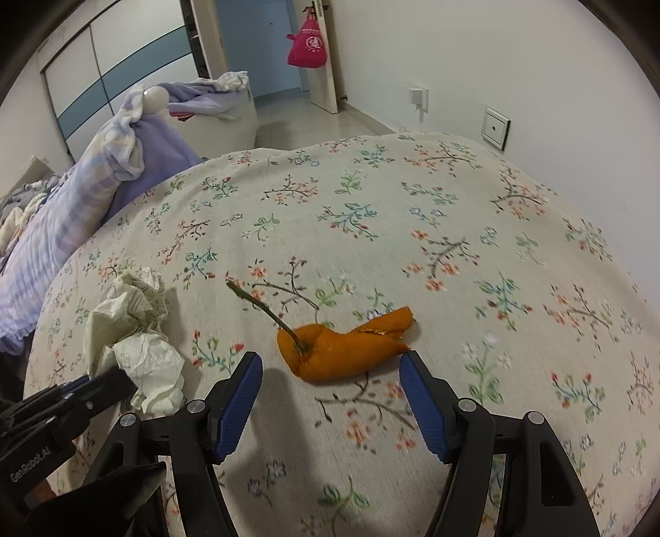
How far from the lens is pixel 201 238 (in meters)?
0.196

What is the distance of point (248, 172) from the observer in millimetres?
243

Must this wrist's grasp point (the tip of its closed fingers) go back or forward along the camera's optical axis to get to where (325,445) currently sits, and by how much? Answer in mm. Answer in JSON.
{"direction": "back", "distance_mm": 30}

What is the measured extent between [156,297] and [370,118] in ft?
4.872

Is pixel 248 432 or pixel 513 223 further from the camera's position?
pixel 513 223

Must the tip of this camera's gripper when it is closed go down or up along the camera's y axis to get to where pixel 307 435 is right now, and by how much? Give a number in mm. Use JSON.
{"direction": "down", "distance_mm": 29}

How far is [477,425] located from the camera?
0.202 feet

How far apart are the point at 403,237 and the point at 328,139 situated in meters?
1.361

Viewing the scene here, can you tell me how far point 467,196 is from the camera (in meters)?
0.194

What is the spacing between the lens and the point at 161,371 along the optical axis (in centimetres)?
10.9

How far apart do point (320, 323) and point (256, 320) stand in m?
0.038

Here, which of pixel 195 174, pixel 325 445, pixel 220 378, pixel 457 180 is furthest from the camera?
pixel 195 174

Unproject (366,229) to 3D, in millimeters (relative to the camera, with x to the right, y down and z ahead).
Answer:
(26, -44, 182)

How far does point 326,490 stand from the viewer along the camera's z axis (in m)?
0.086

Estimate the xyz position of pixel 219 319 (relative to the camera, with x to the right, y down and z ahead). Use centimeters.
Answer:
(-6.9, 1.8, 14.6)

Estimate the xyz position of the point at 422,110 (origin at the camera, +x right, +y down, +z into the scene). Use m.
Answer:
(0.324, -0.640, 0.695)

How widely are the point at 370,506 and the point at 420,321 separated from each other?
98mm

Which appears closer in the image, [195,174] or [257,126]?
[195,174]

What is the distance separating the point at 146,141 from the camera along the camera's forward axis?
0.229 meters

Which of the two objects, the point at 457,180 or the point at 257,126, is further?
the point at 257,126

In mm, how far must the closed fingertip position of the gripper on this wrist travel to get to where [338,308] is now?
31

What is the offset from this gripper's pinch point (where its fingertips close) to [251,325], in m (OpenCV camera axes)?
(-0.048, -0.016, 0.012)

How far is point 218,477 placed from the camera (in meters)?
0.088

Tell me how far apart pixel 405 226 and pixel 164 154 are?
31.7 centimetres

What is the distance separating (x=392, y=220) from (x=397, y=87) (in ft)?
3.375

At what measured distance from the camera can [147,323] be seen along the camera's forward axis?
12.9 centimetres

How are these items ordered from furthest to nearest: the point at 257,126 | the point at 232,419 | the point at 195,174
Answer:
the point at 257,126
the point at 195,174
the point at 232,419
